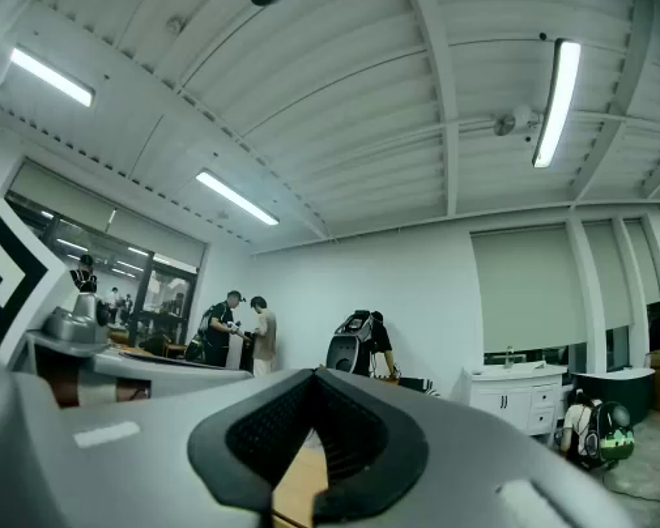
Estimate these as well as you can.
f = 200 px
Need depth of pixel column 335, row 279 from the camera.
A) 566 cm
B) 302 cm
B)
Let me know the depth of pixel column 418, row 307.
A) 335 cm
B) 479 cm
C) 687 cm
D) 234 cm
D)
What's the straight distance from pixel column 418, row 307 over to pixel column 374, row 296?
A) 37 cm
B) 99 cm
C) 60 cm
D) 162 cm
C)
